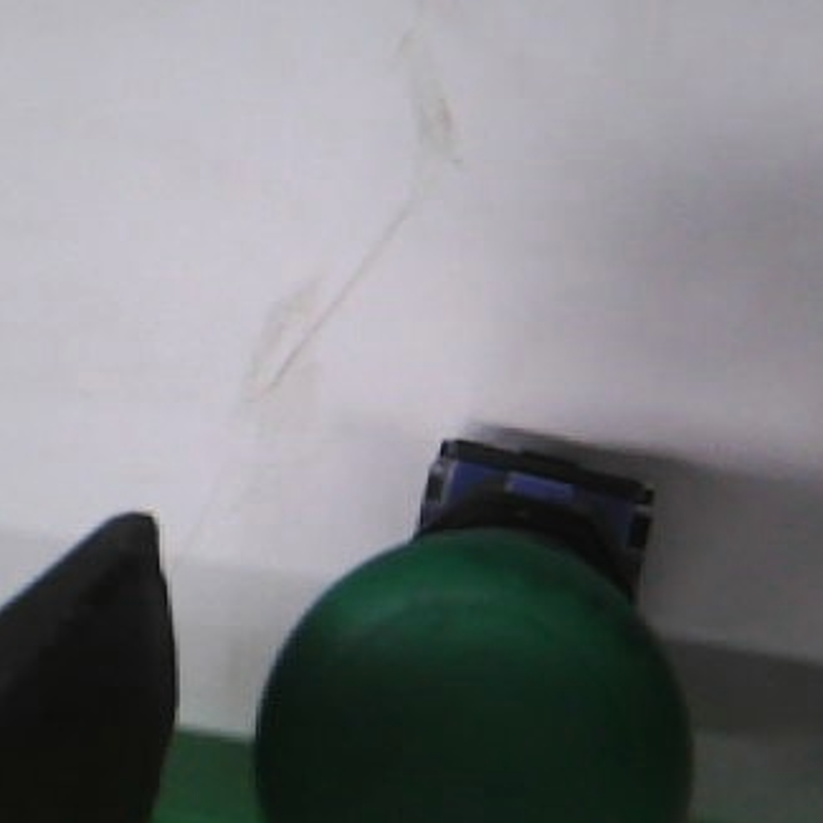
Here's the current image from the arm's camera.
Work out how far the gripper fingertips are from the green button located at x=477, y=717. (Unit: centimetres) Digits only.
2.1

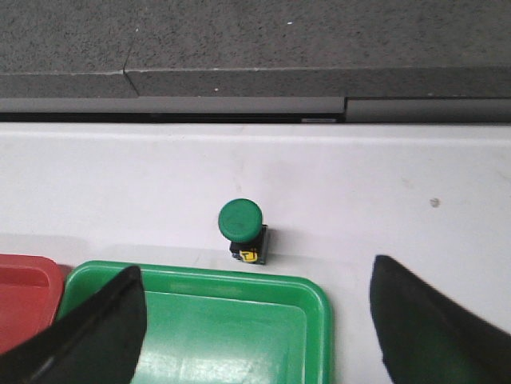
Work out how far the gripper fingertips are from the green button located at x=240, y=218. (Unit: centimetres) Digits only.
20.1

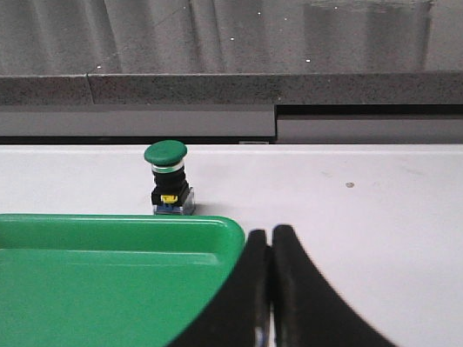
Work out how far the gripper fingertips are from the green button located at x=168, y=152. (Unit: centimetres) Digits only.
28.6

